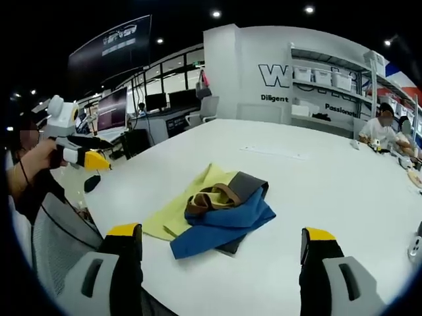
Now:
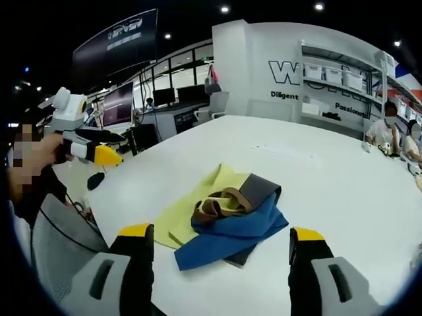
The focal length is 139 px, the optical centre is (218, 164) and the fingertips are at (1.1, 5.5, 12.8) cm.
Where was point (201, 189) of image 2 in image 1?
[192, 188]
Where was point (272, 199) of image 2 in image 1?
[259, 193]
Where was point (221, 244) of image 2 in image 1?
[212, 235]
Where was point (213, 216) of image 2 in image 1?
[204, 207]
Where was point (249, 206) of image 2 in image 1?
[238, 200]
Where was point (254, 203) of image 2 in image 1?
[243, 197]
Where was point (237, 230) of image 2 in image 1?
[227, 222]
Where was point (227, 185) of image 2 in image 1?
[217, 182]
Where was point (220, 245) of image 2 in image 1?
[212, 235]
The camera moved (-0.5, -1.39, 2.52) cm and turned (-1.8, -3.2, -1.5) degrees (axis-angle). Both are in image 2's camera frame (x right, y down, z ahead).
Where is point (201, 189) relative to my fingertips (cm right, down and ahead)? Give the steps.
Same point in image 1: (192, 188)
Lens distortion: small
Corrected for the turn = (192, 188) rotated by (1.8, 3.2, 1.5) degrees = (200, 183)
Shift in y = 183 - 189 = -6 px, too small to triangulate
Depth ≈ 33.7 cm
Right of the camera ≈ -4.3 cm
Down from the camera ≈ 6.2 cm
From the fingertips = (right, down, depth) - fingertips = (-4.3, 6.2, 33.7) - (1.1, 5.5, 12.8) = (-5.4, 0.7, 20.9) cm
If I closed now, would that point be between the fingertips? no
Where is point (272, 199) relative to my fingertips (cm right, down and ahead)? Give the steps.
Same point in image 1: (259, 193)
Lens distortion: small
Corrected for the turn = (259, 193) rotated by (1.8, 3.2, 1.5) degrees = (267, 190)
Shift in y = 190 - 199 = -9 px, too small to triangulate
Depth ≈ 26.1 cm
Right of the camera ≈ 10.9 cm
Down from the camera ≈ 6.9 cm
From the fingertips = (right, down, depth) - fingertips = (10.9, 6.9, 26.1) - (1.1, 5.5, 12.8) = (9.8, 1.4, 13.3) cm
If I closed now, would that point be between the fingertips? no
